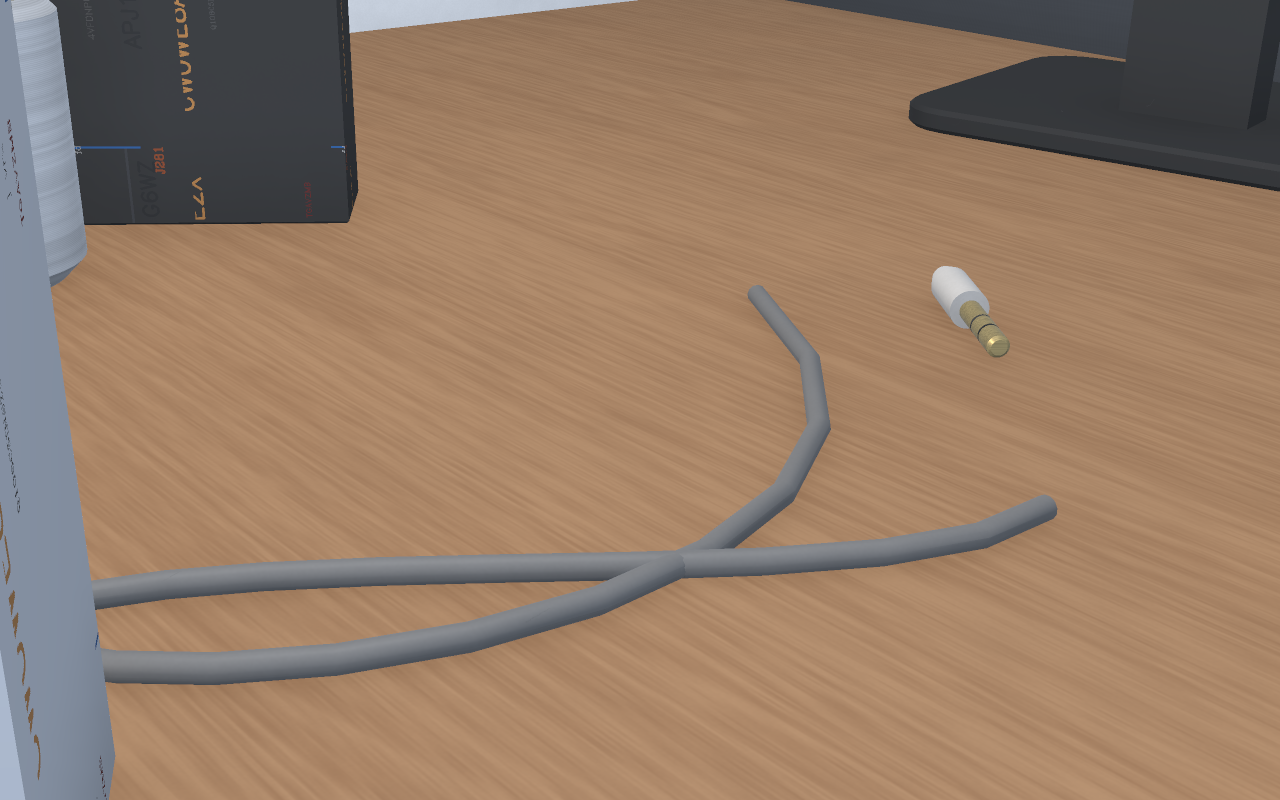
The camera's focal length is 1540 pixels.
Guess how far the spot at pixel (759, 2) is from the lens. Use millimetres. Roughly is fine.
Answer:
1000 mm
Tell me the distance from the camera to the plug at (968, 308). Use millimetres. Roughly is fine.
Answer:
430 mm
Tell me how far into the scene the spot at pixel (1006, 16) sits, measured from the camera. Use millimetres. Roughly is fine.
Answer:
886 mm
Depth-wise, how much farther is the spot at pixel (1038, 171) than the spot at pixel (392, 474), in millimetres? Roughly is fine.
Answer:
262 mm
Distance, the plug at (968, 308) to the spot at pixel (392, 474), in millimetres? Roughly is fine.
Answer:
175 mm
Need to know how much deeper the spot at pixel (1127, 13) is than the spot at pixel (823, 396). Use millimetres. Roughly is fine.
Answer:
451 mm
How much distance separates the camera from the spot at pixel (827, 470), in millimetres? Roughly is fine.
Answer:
350 mm
